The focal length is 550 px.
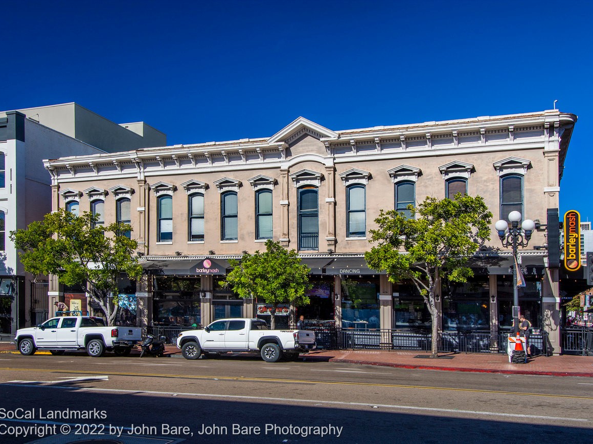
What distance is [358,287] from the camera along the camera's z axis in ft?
81.0

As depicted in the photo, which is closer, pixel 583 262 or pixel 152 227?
pixel 152 227

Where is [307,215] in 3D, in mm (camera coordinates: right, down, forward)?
(510, -321, 25654)

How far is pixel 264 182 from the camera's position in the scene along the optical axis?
26210mm

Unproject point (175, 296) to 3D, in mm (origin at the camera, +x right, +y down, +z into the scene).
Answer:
(-6031, 3710, 27654)

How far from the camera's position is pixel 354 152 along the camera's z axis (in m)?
24.9

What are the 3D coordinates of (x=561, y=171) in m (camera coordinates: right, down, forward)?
(12.32, -2.37, 25.72)

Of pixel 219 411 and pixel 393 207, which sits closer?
pixel 219 411

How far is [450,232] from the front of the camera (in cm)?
1980

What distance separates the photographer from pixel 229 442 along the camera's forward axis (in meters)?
8.22

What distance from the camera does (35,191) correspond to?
1234 inches

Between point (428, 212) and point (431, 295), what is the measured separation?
10.3 ft

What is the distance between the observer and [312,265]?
24.3 meters

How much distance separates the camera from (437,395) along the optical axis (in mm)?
11986

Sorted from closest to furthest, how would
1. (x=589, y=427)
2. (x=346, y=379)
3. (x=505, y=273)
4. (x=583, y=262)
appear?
(x=589, y=427)
(x=346, y=379)
(x=505, y=273)
(x=583, y=262)

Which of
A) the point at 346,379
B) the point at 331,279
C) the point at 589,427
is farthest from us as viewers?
the point at 331,279

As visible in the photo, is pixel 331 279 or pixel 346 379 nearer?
pixel 346 379

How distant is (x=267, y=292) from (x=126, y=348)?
638 cm

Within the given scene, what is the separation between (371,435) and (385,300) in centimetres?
1570

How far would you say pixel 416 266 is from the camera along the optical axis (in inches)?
831

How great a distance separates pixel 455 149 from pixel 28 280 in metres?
23.4

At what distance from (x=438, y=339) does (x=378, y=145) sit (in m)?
8.72

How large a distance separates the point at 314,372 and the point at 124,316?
49.6 feet
